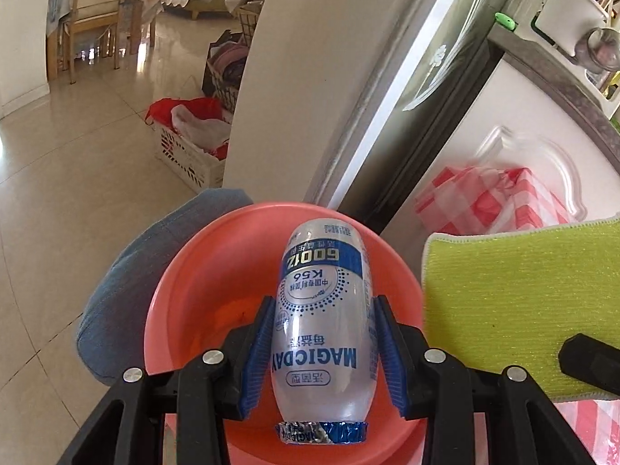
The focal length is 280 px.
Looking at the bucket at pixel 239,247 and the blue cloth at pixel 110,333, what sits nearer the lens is the blue cloth.
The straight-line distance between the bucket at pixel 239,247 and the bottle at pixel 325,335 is 6.3 inches.
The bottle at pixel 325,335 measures 1.5 inches across.
